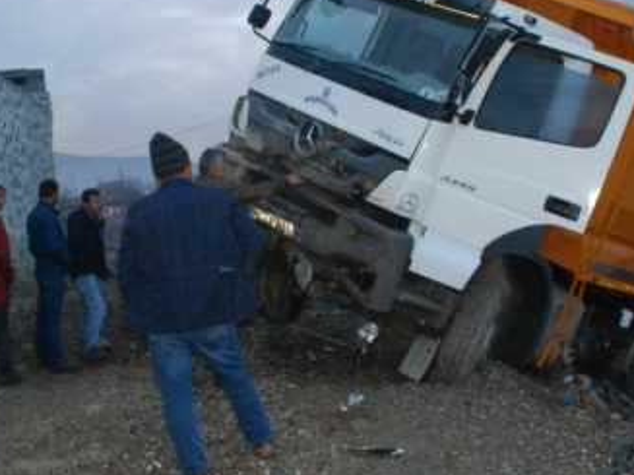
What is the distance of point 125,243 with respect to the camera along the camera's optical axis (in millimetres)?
4484

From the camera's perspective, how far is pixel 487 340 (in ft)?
20.8

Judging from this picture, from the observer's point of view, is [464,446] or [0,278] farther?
[0,278]

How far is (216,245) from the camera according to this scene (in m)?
4.50

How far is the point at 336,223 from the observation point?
589 centimetres

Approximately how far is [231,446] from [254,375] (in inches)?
59.6

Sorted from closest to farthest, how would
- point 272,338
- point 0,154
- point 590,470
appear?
point 590,470 < point 272,338 < point 0,154

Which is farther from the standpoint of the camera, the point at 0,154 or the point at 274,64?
the point at 0,154

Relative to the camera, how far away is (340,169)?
19.6ft

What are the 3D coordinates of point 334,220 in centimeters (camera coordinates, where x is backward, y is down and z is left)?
(-594, -11, -11)

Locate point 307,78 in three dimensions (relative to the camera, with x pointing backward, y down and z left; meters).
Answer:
(-6.35, -1.10, 0.07)

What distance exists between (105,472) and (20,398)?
6.25ft

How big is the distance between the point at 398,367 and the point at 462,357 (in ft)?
2.17

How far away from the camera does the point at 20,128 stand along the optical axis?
13.4m

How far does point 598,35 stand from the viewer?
20.7 ft

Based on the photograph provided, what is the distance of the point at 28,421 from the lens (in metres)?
5.93

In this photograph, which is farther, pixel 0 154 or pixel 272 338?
pixel 0 154

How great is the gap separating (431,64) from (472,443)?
2413 millimetres

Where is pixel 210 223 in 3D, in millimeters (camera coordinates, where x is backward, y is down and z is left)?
(-4499, -69, 512)

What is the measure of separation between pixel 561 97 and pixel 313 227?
1.90m

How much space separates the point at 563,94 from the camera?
6160mm

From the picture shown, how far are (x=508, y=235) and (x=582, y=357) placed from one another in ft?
7.51

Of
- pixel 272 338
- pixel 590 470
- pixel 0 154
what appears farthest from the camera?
pixel 0 154
